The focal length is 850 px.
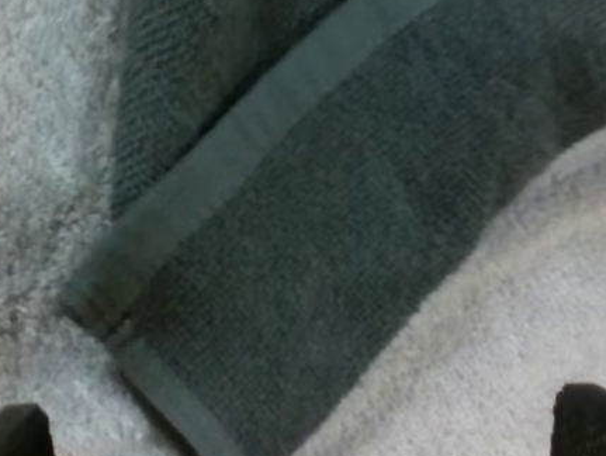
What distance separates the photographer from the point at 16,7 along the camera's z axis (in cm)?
18.2

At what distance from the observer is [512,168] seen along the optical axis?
24.4cm

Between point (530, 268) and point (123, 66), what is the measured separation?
0.148m

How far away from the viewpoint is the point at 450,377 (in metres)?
0.260

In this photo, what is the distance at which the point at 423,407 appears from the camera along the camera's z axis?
0.835 feet

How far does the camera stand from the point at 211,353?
19.7 centimetres

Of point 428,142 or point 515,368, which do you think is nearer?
point 428,142

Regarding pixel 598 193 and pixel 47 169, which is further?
pixel 598 193

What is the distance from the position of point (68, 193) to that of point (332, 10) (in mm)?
78

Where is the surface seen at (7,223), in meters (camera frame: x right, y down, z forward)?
(-0.064, -0.001, 0.184)

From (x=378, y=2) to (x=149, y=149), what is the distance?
2.77 inches

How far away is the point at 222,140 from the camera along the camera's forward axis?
0.640 feet

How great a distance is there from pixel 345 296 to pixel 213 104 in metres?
0.058

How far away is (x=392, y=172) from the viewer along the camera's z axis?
0.722ft

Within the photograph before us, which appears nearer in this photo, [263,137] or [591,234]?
[263,137]

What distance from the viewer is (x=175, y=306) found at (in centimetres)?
19.2

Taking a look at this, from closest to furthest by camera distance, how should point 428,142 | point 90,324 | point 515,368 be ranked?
point 90,324 → point 428,142 → point 515,368

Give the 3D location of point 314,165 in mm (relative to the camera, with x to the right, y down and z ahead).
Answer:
(3, -15, 208)

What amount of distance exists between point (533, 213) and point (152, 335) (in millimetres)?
138

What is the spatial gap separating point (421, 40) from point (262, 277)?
7.5 cm

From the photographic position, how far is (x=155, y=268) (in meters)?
0.189

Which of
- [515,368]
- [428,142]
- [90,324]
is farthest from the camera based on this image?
[515,368]

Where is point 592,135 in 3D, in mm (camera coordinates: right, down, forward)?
(95, -30, 288)
